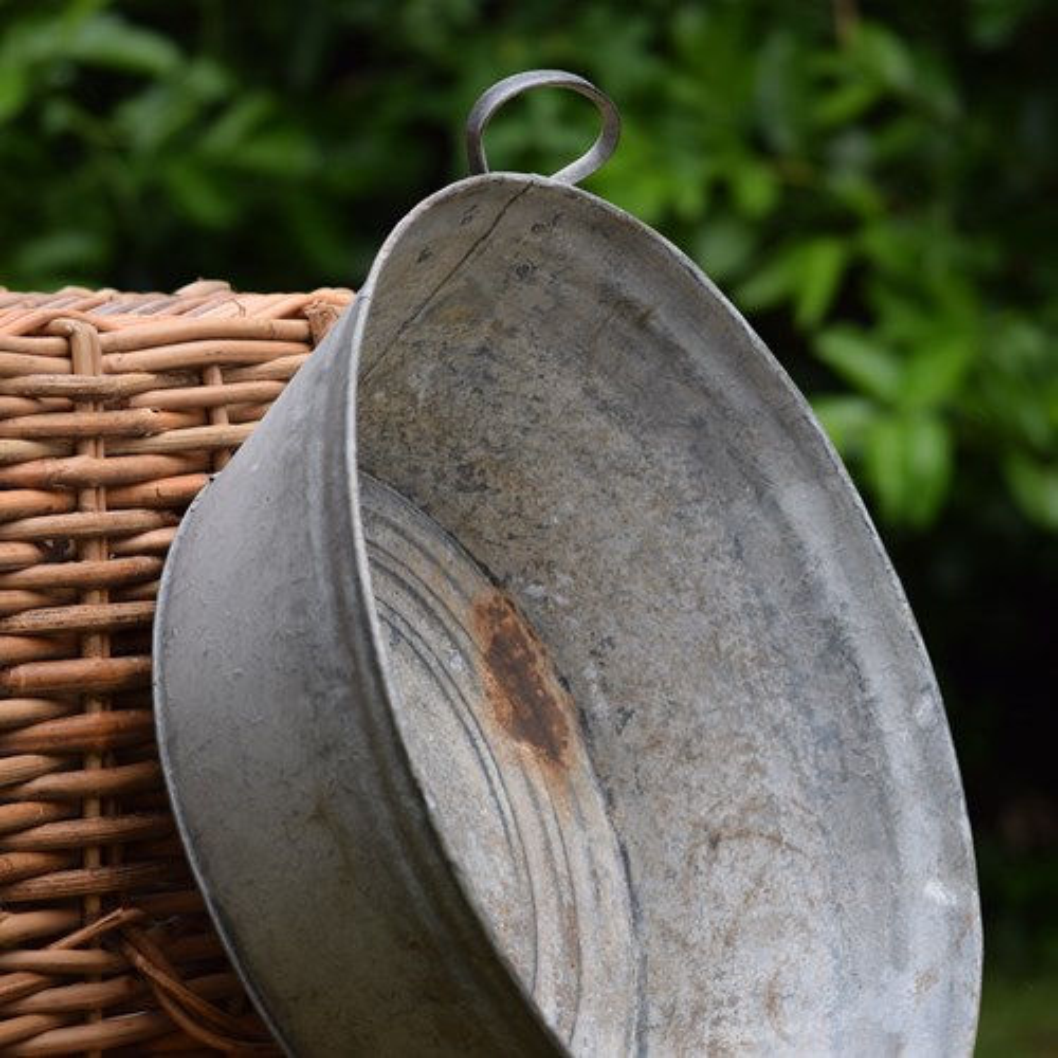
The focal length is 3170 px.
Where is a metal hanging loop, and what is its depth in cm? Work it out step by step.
Pixel: (544, 83)
Endpoints: (470, 113), (618, 128)
Span in pixels = √((618 - 470)² + (128 - 113)²) = 149 px
Actual span ≈ 6.4 cm
Depth = focal length · actual span / span in pixels = 3170 · 6.4 / 149 = 136.2 cm
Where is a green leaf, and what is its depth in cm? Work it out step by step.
Pixel: (908, 466)
Endpoints: (908, 415), (910, 525)
Span in pixels = √((910 - 908)² + (525 - 415)²) = 110 px
Actual span ≈ 7.2 cm
Depth = focal length · actual span / span in pixels = 3170 · 7.2 / 110 = 207.5 cm
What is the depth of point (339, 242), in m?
2.17
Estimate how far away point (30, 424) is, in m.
1.30
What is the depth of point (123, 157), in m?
2.12
